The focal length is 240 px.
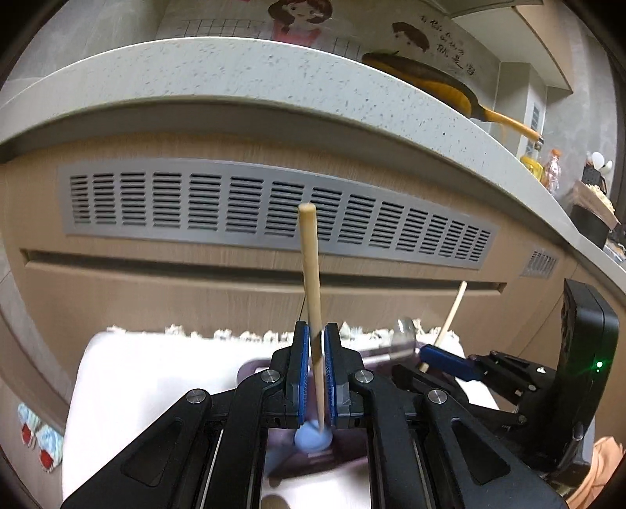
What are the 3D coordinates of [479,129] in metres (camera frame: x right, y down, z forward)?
(0.179, -0.146, 0.185)

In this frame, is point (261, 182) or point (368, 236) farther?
point (368, 236)

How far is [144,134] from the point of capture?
148 millimetres

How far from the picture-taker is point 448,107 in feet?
0.55

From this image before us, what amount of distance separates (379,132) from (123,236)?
0.876 feet

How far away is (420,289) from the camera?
33.9 cm

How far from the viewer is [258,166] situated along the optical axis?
19.3cm

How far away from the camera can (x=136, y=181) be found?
16.8 cm

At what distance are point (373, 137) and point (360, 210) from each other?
0.249ft

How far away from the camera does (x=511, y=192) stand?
0.24m

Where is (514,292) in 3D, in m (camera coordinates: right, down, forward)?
(0.487, 0.068, 0.432)

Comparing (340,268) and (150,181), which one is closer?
(150,181)

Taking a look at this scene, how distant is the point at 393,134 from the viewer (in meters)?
0.18

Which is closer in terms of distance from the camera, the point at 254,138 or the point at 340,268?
the point at 254,138

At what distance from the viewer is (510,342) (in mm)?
619

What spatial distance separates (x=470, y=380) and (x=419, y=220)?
185 millimetres

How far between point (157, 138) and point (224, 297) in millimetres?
184
